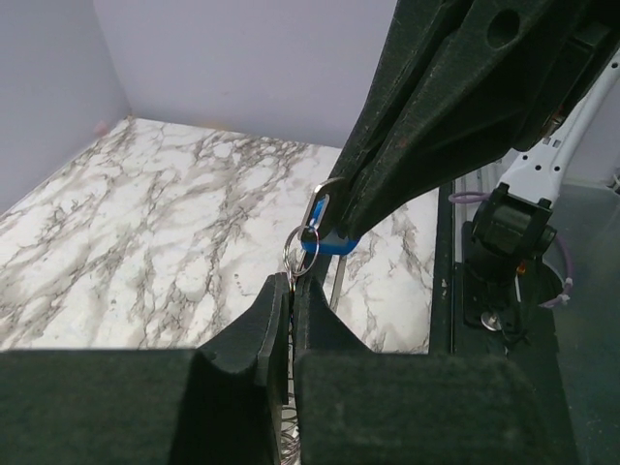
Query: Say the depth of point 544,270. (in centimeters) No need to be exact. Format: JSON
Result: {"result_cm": 56}
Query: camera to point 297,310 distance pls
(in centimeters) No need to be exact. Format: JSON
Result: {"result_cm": 11}
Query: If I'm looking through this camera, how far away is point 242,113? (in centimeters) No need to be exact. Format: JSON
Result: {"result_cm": 82}
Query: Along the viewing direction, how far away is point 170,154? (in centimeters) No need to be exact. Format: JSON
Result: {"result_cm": 76}
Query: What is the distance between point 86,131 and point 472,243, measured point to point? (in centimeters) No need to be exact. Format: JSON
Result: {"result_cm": 78}
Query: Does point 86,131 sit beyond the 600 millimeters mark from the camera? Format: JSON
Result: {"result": true}
